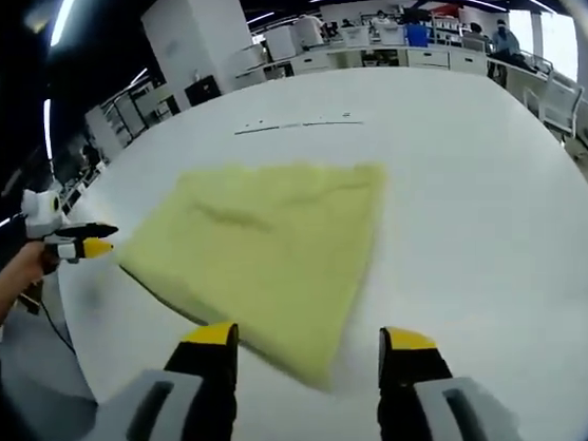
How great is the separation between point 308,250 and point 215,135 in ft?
1.552

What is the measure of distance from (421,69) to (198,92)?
2.535 metres

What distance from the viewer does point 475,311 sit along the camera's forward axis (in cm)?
11.1

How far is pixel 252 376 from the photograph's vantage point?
0.131 m

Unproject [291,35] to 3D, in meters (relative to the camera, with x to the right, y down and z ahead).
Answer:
(-0.049, -1.926, 1.719)

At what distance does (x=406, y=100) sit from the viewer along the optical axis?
1.257 feet

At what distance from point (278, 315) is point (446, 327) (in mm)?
126

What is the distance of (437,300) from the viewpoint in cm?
13.0

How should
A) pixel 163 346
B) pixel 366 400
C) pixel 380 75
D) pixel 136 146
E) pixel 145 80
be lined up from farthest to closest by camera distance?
1. pixel 145 80
2. pixel 136 146
3. pixel 380 75
4. pixel 163 346
5. pixel 366 400

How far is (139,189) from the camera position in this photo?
46.9 centimetres

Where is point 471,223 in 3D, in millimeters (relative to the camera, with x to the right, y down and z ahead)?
(165, 2, 160)

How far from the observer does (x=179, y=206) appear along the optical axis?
0.322 m

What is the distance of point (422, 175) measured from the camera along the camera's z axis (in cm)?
22.0

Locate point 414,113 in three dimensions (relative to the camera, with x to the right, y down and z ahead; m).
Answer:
(0.221, -0.201, 0.335)

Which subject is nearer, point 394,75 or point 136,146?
point 394,75

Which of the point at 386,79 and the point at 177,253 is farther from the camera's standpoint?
the point at 386,79

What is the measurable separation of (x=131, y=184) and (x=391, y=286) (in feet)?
2.325

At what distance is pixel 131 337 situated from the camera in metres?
0.178

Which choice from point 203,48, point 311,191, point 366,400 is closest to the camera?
point 366,400

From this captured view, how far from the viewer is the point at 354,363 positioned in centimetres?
12.1

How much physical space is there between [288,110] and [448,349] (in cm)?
54.0

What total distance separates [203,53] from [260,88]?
208.6 cm

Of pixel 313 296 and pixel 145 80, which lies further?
pixel 145 80
